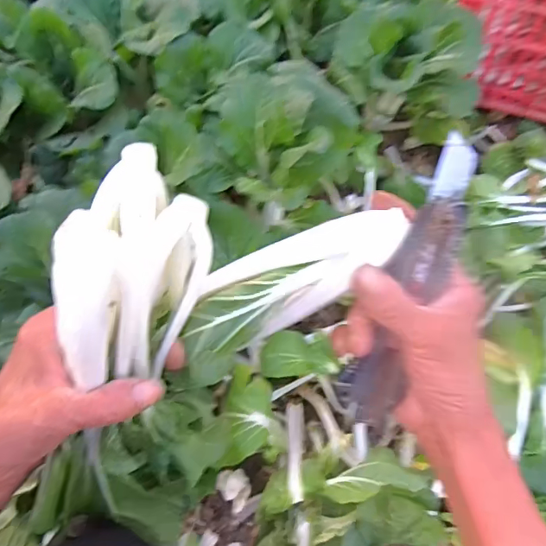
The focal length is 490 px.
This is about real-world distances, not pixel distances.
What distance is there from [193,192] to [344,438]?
1.221 ft

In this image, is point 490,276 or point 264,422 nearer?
point 264,422

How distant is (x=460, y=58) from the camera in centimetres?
79.7

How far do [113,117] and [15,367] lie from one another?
52.3 cm

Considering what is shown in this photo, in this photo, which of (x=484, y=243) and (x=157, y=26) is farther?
(x=484, y=243)

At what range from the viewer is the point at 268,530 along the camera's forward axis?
1.977ft

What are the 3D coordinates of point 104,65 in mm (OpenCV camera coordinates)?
(-231, -286, 668)

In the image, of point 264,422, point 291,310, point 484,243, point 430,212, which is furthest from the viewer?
point 484,243

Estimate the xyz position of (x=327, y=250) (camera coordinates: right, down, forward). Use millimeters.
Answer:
(32, -13, 288)

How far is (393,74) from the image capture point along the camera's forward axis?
0.818 meters

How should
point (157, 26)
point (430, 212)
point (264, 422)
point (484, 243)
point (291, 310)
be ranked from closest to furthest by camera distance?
point (430, 212) → point (291, 310) → point (264, 422) → point (157, 26) → point (484, 243)

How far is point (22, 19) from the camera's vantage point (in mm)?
686

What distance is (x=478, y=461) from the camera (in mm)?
258

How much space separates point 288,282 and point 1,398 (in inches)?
6.56

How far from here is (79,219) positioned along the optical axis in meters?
0.208

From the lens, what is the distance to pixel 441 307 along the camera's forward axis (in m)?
0.271

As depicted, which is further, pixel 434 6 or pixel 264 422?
pixel 434 6

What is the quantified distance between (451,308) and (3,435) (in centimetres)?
24.4

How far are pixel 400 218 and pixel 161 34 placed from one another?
1.923ft

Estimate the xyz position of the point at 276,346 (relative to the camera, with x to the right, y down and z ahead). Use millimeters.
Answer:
(4, 93, 613)

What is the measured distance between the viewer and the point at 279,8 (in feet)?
2.613

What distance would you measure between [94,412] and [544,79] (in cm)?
99.8

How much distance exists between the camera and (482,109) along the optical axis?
1011mm
